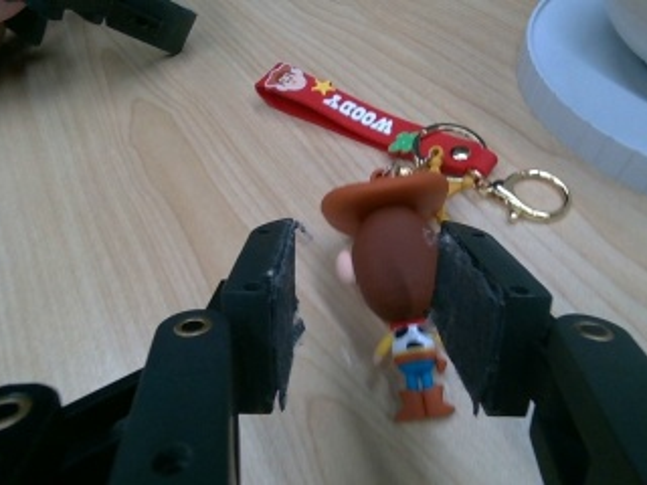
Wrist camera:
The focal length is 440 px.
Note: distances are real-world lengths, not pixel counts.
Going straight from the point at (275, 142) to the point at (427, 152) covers 6.5 centimetres.
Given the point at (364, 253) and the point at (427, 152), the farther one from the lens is the point at (427, 152).
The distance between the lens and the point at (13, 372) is 13.9 centimetres.
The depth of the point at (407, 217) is 11.6 centimetres.
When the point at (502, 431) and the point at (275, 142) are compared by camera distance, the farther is the point at (275, 142).
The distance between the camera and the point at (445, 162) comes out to 16.5 centimetres.
